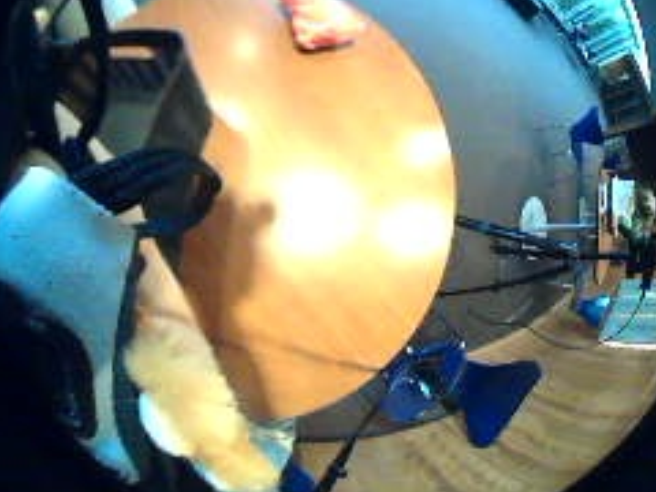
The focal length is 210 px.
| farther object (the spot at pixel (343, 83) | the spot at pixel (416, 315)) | the spot at pixel (416, 315) |
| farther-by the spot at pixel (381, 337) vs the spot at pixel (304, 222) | 5.6 centimetres |
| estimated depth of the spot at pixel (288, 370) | 31.5 centimetres |
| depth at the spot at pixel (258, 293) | 28.8 centimetres |
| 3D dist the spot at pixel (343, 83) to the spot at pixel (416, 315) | 42.2 centimetres |
